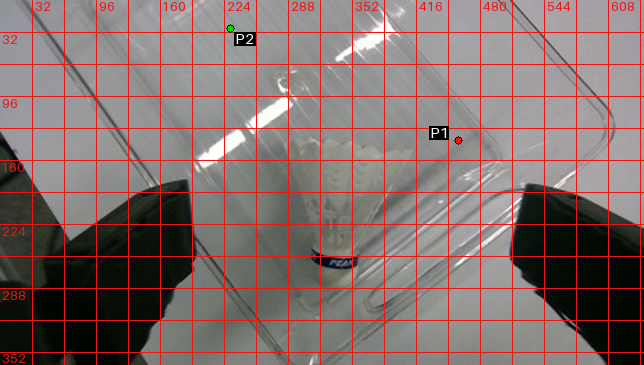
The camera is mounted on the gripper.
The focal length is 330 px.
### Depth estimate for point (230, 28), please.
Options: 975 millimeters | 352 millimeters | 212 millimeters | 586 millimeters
212 millimeters

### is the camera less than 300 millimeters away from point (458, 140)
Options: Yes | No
Yes

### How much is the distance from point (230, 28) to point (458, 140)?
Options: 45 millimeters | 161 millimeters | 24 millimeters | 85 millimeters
161 millimeters

